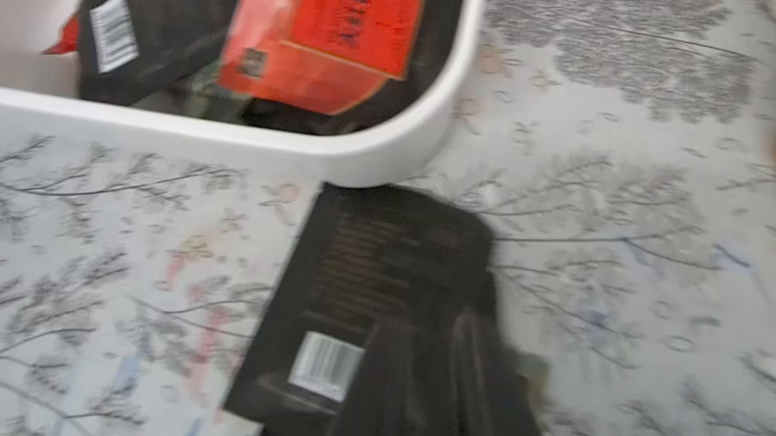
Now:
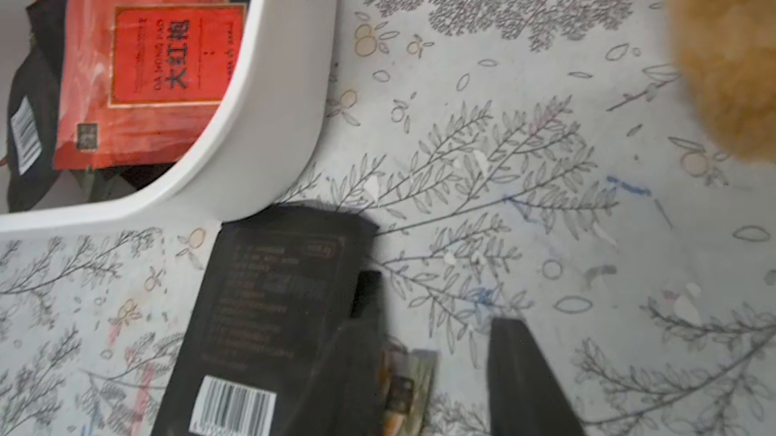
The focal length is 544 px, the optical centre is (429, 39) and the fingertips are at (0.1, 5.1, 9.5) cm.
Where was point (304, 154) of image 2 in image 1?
[431, 146]
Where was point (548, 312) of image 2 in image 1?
[657, 346]
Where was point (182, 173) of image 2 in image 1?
[385, 136]
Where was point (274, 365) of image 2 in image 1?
[405, 336]
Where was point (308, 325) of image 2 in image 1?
[437, 307]
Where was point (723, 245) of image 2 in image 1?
out of view
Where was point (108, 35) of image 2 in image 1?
out of view
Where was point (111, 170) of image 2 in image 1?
[251, 101]
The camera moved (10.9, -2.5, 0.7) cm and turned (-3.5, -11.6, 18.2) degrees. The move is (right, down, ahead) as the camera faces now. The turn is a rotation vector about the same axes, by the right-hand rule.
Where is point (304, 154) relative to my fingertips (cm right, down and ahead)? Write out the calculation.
Match in image 1: (431, 146)
Lens distortion: small
With the camera's turn undone = (431, 146) rotated by (3.5, 11.6, -18.2) degrees = (569, 91)
Parallax in x = 569 − 304 = 265 px
Pixels from centre = 569 − 429 = 140 px
Depth = (focal length × move right − pixels from centre × move ahead) ÷ parallax = (544 × 10.9 − 140 × 0.7) ÷ 265 = (5929.6 − 98) ÷ 265 = 5831.6 ÷ 265 = 22.0 cm
Right of the camera ≈ -5.1 cm
Down from the camera ≈ 4.3 cm
Offset = (right, down, depth) − fingertips = (-5.1, 4.3, 22.0) − (0.1, 5.1, 9.5) = (-5.2, -0.8, 12.5) cm
Is that point where the fingertips would close? no
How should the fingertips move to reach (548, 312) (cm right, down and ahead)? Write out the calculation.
Match in image 1: (657, 346)
Lens distortion: small
With the camera's turn undone = (657, 346) rotated by (3.5, 11.6, -18.2) degrees = (883, 229)
Parallax in x = 883 − 548 = 335 px
Pixels from centre = 883 − 429 = 454 px
Depth = (focal length × move right − pixels from centre × move ahead) ÷ parallax = (544 × 10.9 − 454 × 0.7) ÷ 335 = (5929.6 − 317.8) ÷ 335 = 5611.8 ÷ 335 = 16.8 cm
Right of the camera ≈ 3.6 cm
Down from the camera ≈ 7.8 cm
Offset = (right, down, depth) − fingertips = (3.6, 7.8, 16.8) − (0.1, 5.1, 9.5) = (3.5, 2.7, 7.3) cm
Is that point where the fingertips would close? no
